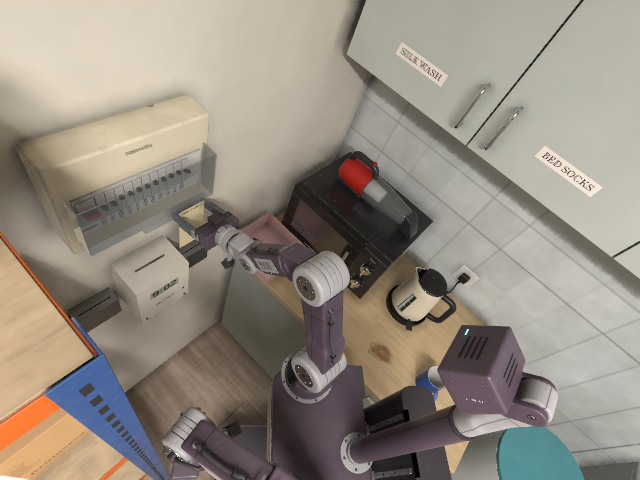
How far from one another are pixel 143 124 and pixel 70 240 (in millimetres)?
265

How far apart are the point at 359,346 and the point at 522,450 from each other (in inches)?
29.24

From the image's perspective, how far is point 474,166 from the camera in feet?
4.196

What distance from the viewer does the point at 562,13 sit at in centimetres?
69.5

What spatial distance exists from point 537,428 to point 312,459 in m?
1.082

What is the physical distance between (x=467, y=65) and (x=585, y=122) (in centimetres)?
28.0

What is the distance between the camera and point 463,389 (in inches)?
17.72

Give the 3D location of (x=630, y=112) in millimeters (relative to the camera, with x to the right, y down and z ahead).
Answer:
(603, -248, 702)

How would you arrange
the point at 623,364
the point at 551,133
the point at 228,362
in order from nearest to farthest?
the point at 551,133 → the point at 623,364 → the point at 228,362

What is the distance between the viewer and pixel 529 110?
31.89 inches

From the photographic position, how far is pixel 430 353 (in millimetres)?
1421

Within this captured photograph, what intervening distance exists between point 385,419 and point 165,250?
739mm

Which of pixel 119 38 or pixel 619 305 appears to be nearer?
pixel 119 38

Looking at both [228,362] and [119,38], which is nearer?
[119,38]

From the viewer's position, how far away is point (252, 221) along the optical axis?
1.481 m

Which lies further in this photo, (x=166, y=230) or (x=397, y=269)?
(x=397, y=269)

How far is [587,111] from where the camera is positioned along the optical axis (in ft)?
2.443

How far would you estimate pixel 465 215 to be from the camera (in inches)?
55.03

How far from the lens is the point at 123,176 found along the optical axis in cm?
68.0

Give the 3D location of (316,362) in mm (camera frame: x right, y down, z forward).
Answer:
(-8, 280, 827)

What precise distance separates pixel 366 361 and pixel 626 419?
1038 millimetres

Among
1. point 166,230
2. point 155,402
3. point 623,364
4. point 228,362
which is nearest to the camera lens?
point 166,230

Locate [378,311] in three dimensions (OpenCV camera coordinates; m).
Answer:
(0.236, 0.289, 1.460)
